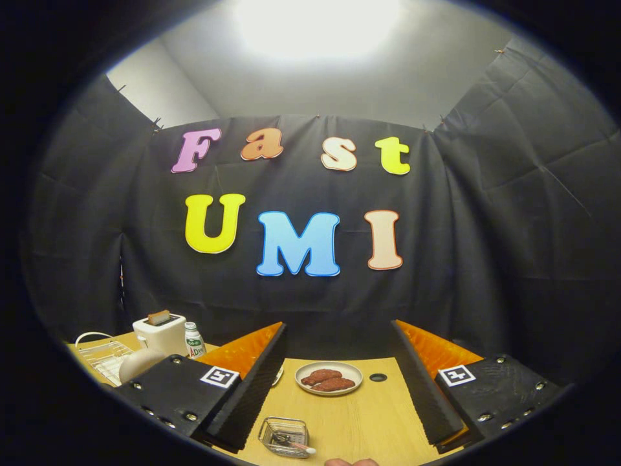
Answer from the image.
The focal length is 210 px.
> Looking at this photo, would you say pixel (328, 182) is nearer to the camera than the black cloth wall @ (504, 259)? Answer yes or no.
no
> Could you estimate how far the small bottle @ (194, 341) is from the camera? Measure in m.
~0.470 m
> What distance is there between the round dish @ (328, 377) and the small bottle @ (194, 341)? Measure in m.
~0.414 m
